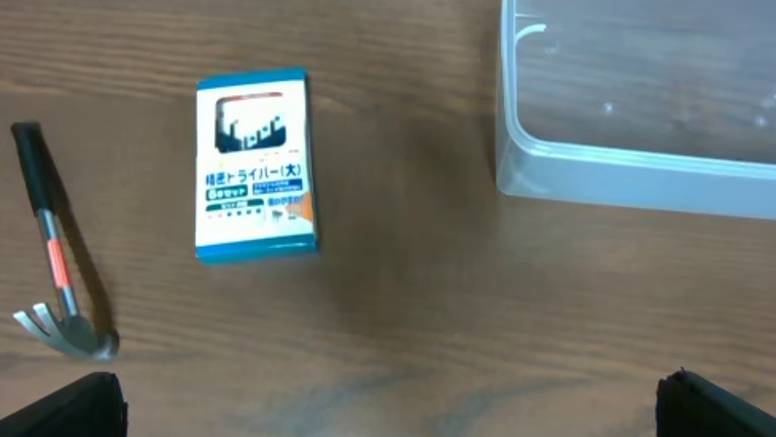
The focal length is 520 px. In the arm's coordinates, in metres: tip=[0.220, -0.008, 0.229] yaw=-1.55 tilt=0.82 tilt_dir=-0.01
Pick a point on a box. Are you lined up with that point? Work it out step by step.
Box: pixel (256, 223)
Going straight down, the gripper lands at: (390, 403)
Offset right in the picture ≈ -0.089 m
Offset up in the picture ≈ 0.109 m
Picture right, in the arm's axes = (cos(yaw), sin(yaw)) = (cos(-1.55), sin(-1.55)) = (0.021, -1.000)
Picture up, in the arm's axes = (-sin(yaw), cos(yaw)) = (1.000, 0.021)
Move = offset right × picture right + offset up × picture up = -0.089 × (0.021, -1.000) + 0.109 × (1.000, 0.021) = (0.107, 0.091) m
Goal = tip + move = (0.220, -0.008) + (0.107, 0.091) = (0.327, 0.083) m
Distance to move = √(0.107² + 0.091²) = 0.140 m
Lined up (within 0.02 m)? 0.140 ≥ 0.02, so no
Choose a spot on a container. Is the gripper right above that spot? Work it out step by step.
Container: pixel (706, 43)
Going straight down, the gripper lands at: (390, 403)
Offset right in the picture ≈ 0.253 m
Offset up in the picture ≈ 0.278 m
Picture right, in the arm's axes = (cos(yaw), sin(yaw)) = (cos(-1.55), sin(-1.55)) = (0.021, -1.000)
Picture up, in the arm's axes = (-sin(yaw), cos(yaw)) = (1.000, 0.021)
Move = offset right × picture right + offset up × picture up = 0.253 × (0.021, -1.000) + 0.278 × (1.000, 0.021) = (0.283, -0.247) m
Goal = tip + move = (0.220, -0.008) + (0.283, -0.247) = (0.503, -0.255) m
Distance to move = √(0.283² + (-0.247)²) = 0.376 m
Lined up (within 0.02 m)? 0.376 ≥ 0.02, so no
